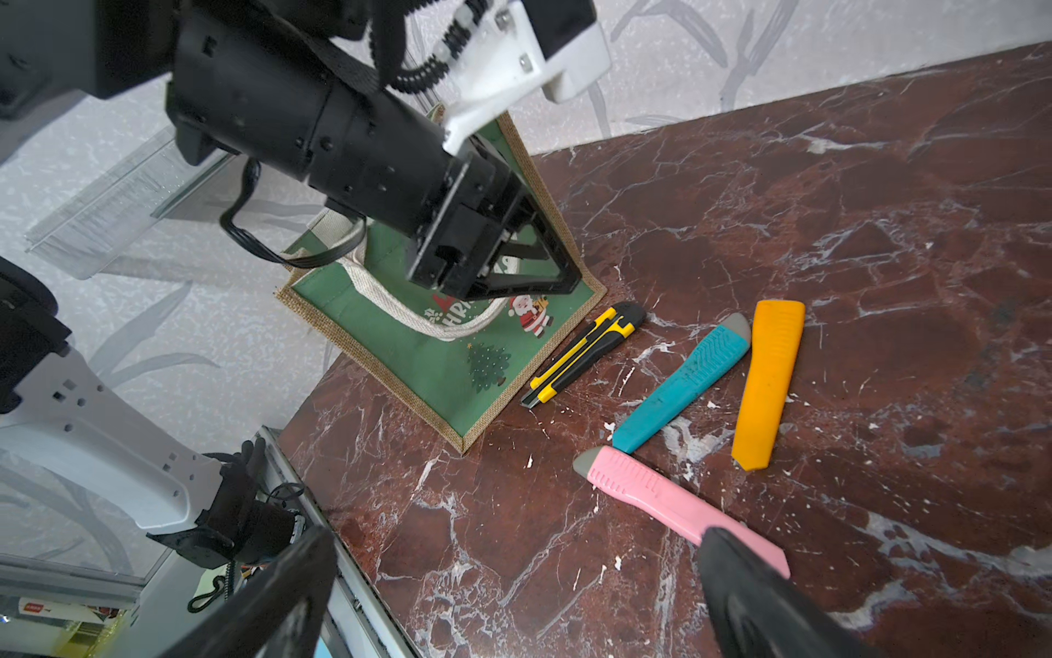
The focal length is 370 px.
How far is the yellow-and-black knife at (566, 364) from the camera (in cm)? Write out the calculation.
Actual size ≈ 15.9 cm
Edges: (522, 400), (639, 305)
Size in the image = √((639 − 522)² + (400 − 305)²) = 151 px
Depth = focal length × actual size ÷ size in the image = 370 × 15.9 ÷ 151 = 39.0 cm
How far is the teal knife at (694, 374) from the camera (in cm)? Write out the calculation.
Actual size ≈ 15.4 cm
Edges: (616, 448), (748, 324)
Size in the image = √((748 − 616)² + (448 − 324)²) = 181 px
Depth = focal length × actual size ÷ size in the image = 370 × 15.4 ÷ 181 = 31.5 cm
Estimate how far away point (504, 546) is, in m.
0.340
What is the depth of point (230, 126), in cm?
15.4
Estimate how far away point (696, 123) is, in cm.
54.4
